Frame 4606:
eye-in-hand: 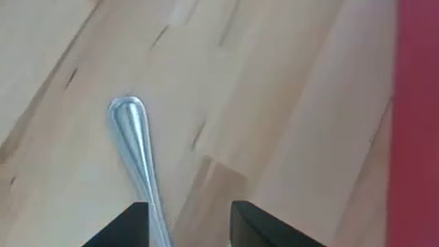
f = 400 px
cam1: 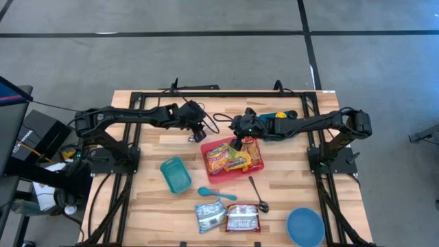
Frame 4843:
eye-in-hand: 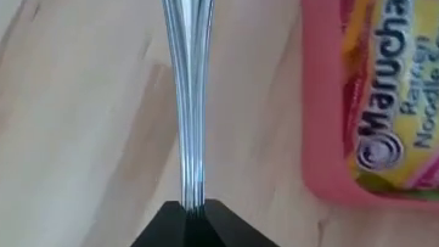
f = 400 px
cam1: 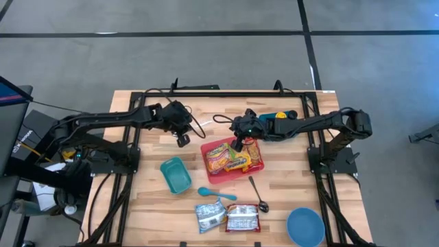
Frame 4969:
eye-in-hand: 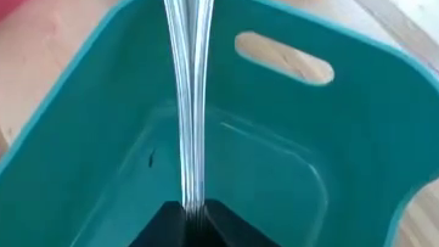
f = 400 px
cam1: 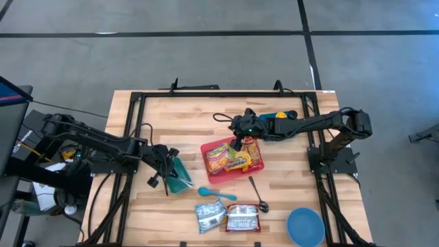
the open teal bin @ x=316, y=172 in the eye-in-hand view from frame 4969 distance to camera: 0.162 metres.
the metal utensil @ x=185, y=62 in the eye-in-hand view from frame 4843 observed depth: 0.102 metres.
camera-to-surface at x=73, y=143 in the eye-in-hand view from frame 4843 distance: 0.228 metres.
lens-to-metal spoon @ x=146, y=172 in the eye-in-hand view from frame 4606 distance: 0.201 metres.
